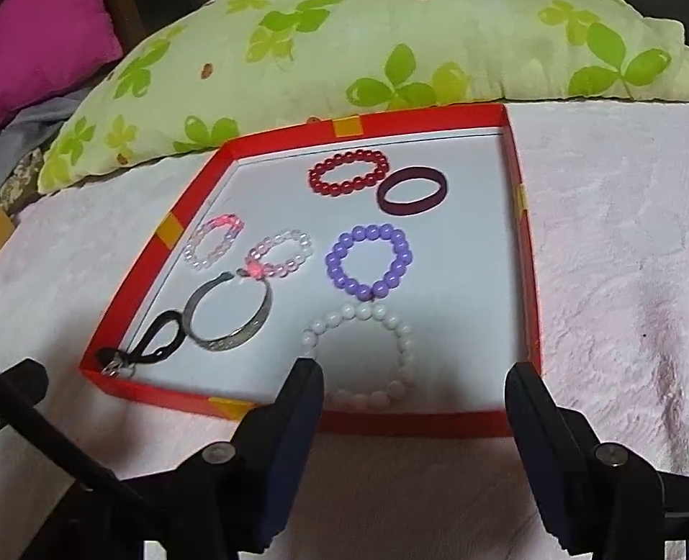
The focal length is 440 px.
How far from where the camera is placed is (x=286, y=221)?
1.087 ft

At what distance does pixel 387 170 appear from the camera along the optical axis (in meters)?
0.337

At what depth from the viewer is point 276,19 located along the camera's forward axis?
1.453ft

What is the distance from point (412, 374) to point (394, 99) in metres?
0.295

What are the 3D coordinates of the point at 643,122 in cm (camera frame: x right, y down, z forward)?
(27.3, -14.5, 32.1)

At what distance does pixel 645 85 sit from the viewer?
1.062ft

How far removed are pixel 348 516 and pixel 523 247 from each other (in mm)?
171

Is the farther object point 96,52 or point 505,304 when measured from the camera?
point 96,52

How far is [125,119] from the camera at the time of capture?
1.619 ft

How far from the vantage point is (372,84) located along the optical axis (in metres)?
0.401

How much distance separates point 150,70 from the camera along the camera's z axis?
0.489m

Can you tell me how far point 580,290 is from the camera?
0.228 meters

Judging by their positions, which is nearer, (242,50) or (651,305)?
(651,305)

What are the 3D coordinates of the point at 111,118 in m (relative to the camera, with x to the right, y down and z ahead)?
(-0.320, -0.206, 0.505)

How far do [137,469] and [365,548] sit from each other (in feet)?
0.462

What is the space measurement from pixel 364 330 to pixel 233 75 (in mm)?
346

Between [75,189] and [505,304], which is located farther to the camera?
[75,189]

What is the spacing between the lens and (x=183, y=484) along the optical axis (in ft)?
0.240

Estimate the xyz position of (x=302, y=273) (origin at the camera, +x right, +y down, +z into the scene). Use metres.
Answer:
(-0.028, -0.004, 0.287)

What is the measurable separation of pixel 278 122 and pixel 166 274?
0.211 meters

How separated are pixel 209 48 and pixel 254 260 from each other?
12.35 inches

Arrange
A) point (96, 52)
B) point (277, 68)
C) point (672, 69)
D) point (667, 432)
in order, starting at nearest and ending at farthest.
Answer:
point (667, 432), point (672, 69), point (277, 68), point (96, 52)

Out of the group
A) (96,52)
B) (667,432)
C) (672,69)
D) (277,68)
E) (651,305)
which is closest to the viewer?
(667,432)
